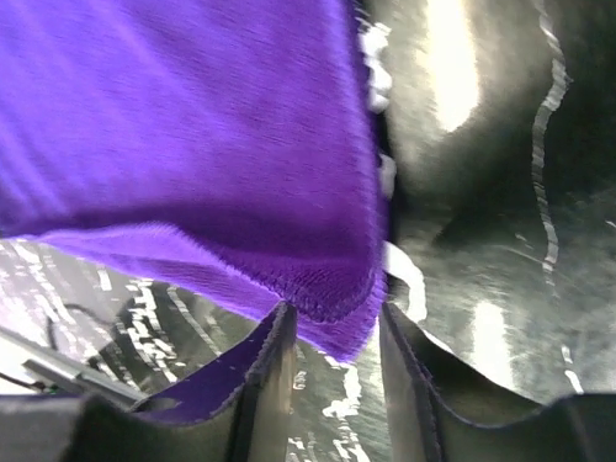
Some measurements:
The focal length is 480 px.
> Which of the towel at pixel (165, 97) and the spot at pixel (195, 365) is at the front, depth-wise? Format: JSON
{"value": "towel at pixel (165, 97)"}
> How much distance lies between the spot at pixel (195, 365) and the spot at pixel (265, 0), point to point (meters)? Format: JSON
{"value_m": 0.237}
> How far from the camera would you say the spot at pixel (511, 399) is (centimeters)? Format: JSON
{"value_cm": 7.2}
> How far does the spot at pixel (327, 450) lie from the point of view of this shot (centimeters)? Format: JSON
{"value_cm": 26.4}
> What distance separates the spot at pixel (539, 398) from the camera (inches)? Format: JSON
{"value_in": 6.0}
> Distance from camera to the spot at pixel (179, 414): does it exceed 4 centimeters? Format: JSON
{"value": true}
